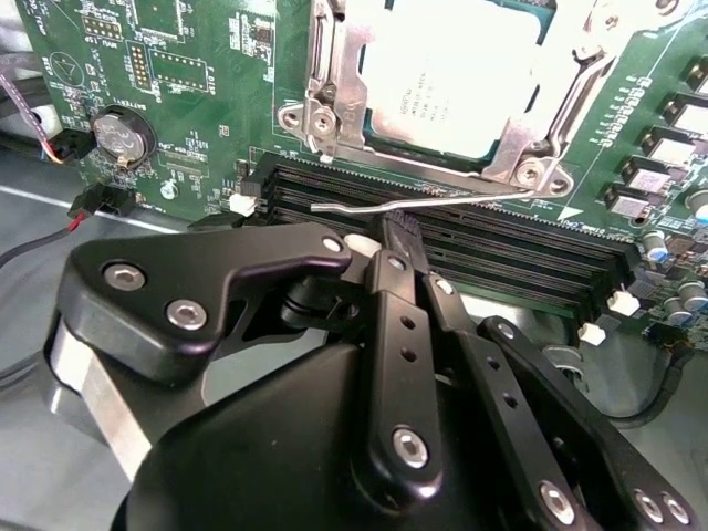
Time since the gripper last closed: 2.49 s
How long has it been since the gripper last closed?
It has been 2.49 s since the gripper last closed.
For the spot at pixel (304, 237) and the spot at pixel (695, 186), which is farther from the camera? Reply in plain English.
Ranking the spot at pixel (304, 237) and the spot at pixel (695, 186) by depth, the farther comes out as the spot at pixel (695, 186).
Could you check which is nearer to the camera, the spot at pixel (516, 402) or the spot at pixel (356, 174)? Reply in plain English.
Between the spot at pixel (516, 402) and the spot at pixel (356, 174), the one that comes first in depth is the spot at pixel (516, 402).
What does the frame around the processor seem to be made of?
Shiny silver metal
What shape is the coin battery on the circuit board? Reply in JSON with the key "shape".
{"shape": "round"}
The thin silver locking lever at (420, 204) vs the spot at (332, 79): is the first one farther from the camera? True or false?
True
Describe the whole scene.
A black robotic gripper with linked fingers reaches toward a green computer circuit board. The board holds a processor in a socket, a row of long black slots and various small components. Some cables are visible at the left, and the board sits over a grey surface.
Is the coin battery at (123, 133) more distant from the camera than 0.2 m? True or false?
False
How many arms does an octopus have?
Eight arms
